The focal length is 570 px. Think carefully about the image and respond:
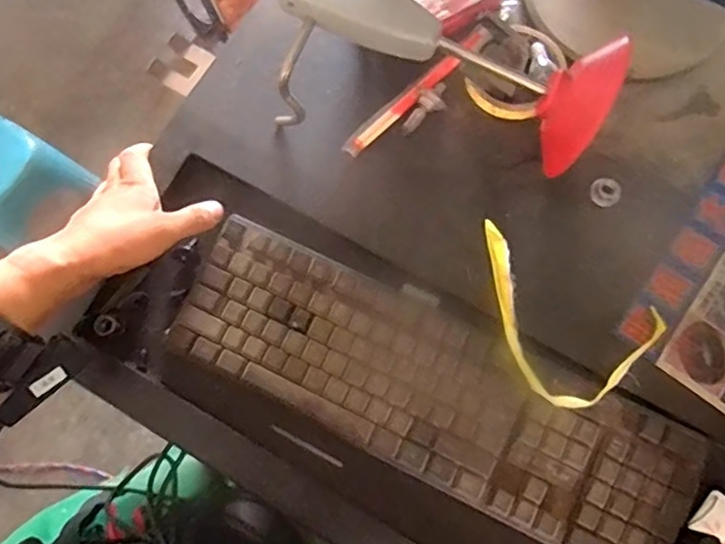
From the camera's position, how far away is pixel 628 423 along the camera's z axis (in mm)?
435

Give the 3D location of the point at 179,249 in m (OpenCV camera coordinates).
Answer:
(-0.159, -0.020, 0.497)

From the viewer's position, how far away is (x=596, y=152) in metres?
0.498

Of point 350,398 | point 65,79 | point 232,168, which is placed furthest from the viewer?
point 65,79

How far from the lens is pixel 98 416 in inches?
55.41

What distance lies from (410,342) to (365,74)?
24.4 cm

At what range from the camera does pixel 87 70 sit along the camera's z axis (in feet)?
5.336

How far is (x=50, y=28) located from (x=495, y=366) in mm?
1743

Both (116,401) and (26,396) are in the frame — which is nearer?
(26,396)

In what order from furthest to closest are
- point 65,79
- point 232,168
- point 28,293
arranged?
point 65,79
point 232,168
point 28,293

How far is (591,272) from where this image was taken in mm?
470

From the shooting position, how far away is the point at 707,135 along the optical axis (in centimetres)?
50.0

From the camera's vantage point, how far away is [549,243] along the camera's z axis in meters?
0.479

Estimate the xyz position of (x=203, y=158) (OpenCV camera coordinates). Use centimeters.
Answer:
(-14.2, -10.1, 50.7)

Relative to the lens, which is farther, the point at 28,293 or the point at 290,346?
the point at 290,346

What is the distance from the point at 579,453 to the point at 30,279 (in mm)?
413

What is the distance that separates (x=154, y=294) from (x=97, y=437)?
1.088 metres

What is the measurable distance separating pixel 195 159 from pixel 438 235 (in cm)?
22.4

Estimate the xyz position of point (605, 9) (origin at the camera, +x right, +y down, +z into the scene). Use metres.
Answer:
(0.229, -0.247, 0.531)

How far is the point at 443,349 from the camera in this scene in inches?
17.91

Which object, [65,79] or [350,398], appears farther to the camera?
[65,79]

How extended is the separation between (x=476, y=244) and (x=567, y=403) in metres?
0.144

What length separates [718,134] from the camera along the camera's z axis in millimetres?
499
